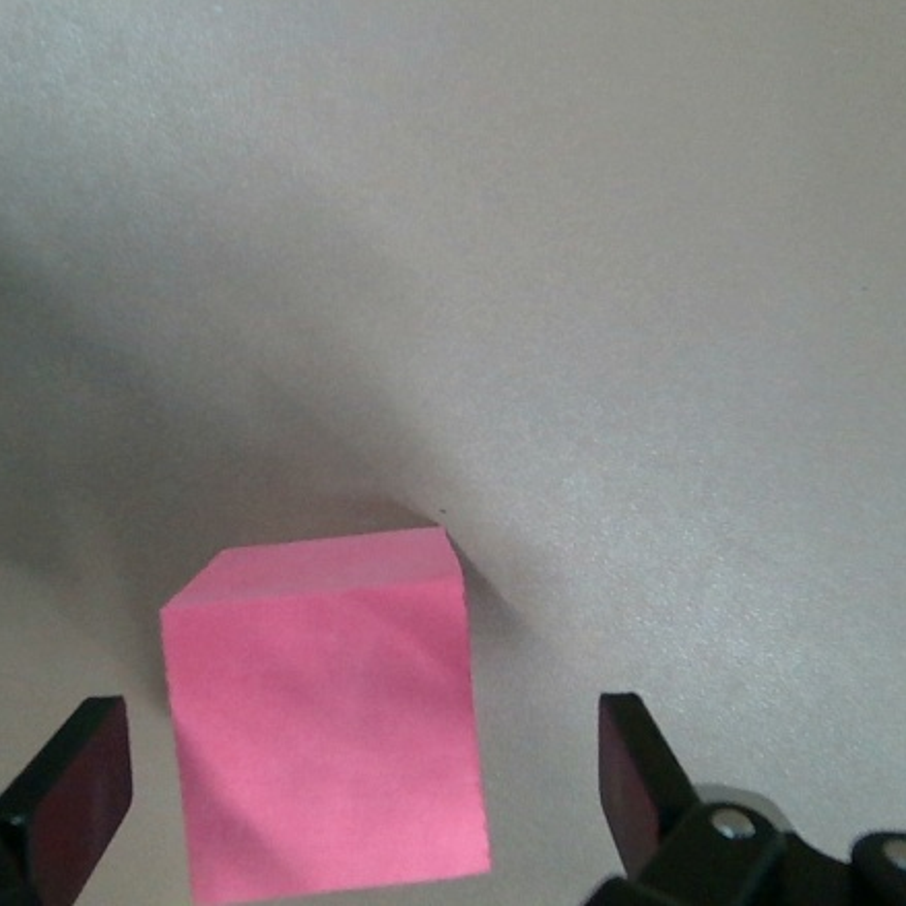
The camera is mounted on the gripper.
how much to nudge the hand left or right for the pink block at (x=318, y=669)
Answer in a sentence.

The left-right offset of the pink block at (x=318, y=669) with respect to the end effector is 0.8 cm to the left.

Camera distance of the pink block at (x=318, y=669)? Answer in a sentence.

The z-distance from the camera to the pink block at (x=318, y=669) is 14.9 cm.

Would the jaws have to travel up or down in the wrist-cam image to be aimed directly at the pink block at (x=318, y=669)? Answer in a sentence.

To line up on the pink block at (x=318, y=669), the camera view shows the gripper should go up.

